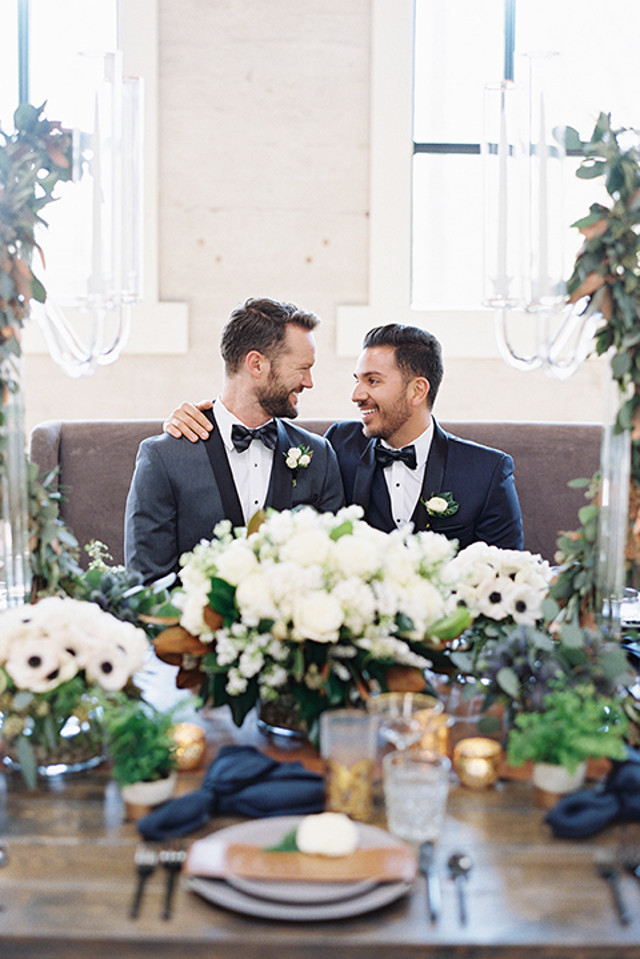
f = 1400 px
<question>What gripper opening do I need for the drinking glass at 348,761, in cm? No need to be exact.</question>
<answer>around 7 cm</answer>
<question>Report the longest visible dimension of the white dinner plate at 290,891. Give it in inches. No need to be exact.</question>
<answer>around 10 in</answer>
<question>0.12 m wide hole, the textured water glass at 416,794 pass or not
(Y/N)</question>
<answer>Y</answer>
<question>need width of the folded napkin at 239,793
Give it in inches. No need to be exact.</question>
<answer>around 4 in</answer>
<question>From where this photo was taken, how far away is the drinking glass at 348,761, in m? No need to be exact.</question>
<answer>around 1.79 m</answer>
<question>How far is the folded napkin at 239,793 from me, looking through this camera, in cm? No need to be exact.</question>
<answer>around 181 cm</answer>
